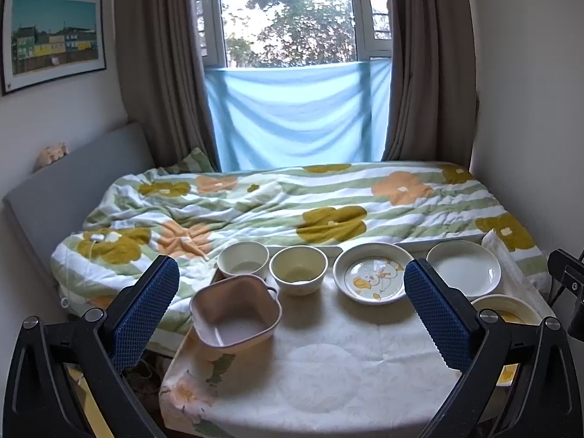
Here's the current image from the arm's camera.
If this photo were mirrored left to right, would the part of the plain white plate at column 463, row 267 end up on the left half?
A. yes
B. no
A.

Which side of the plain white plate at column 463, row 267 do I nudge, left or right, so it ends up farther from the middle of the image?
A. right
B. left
B.

